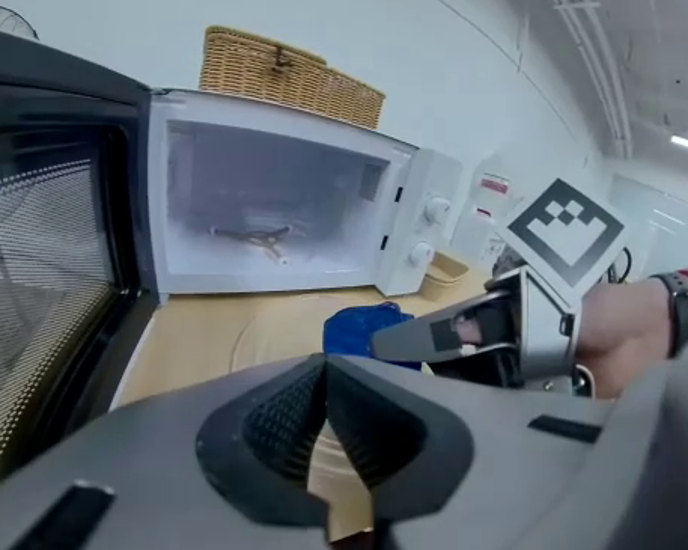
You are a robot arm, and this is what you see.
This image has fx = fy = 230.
Could you work out the distance between the spot at pixel column 274, row 154 and the wicker basket seen at column 288, row 79?

230mm.

How far back from the lens is the wicker basket seen at column 288, row 79?

240mm.

Say which is nearer to the lens: the spot at pixel column 166, row 368 or the spot at pixel column 289, row 213.

The spot at pixel column 166, row 368.

Measure the spot at pixel column 408, row 133 to the spot at pixel column 175, row 192, straight line.

1252mm.

Is the spot at pixel column 175, row 192 or is the spot at pixel column 408, row 133 the farther one from the camera?

The spot at pixel column 408, row 133.

